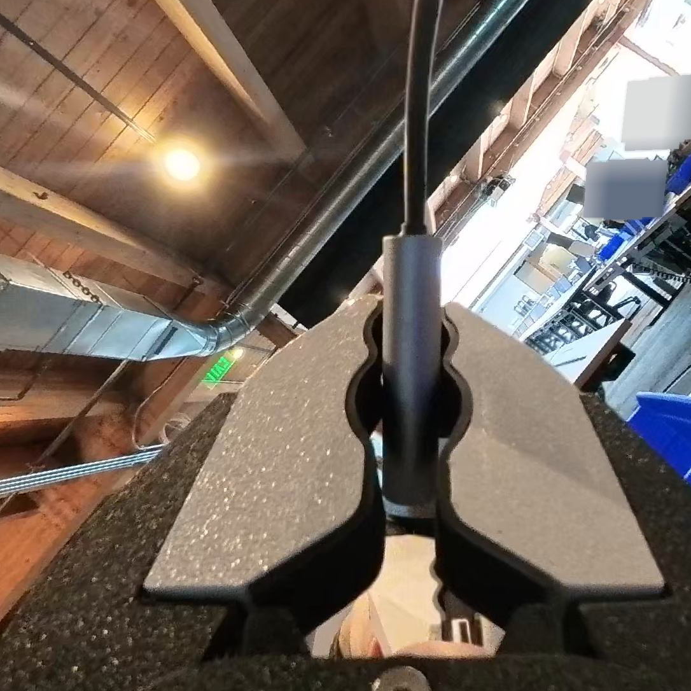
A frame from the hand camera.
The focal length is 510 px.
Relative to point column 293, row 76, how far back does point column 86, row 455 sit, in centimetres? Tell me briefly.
101 cm more distance.
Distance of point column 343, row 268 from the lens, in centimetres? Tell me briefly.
About 458 cm.
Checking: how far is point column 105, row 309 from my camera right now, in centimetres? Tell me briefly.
Somewhere near 275 cm.
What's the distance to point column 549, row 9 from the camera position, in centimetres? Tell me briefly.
432 cm or so.
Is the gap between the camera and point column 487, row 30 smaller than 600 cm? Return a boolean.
True
